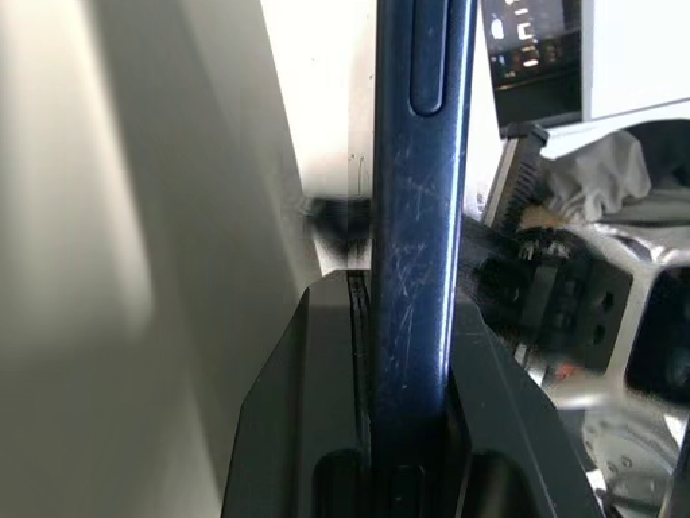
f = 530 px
Question: which one is more distant the spot at (356, 240) or the spot at (158, 510)
Answer: spot at (356, 240)

Question: how far behind the spot at (147, 441), depth-wise, is the spot at (251, 186) in mm? Just the number.
Answer: 44

Question: What's the depth of the spot at (279, 417) in this frame in mm? Just the number.
Answer: 64

